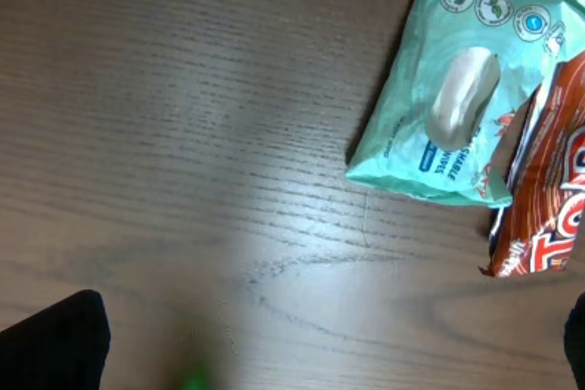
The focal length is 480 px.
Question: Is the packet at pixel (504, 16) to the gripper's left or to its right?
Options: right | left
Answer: right

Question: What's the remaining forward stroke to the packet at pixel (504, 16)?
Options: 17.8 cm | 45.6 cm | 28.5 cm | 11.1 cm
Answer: 11.1 cm

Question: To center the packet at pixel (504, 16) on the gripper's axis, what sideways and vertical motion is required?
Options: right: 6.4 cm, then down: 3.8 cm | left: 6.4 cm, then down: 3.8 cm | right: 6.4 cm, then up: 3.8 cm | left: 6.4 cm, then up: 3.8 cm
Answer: right: 6.4 cm, then up: 3.8 cm

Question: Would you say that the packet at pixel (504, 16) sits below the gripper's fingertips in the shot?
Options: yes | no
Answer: no

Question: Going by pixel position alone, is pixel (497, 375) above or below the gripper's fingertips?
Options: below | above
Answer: below

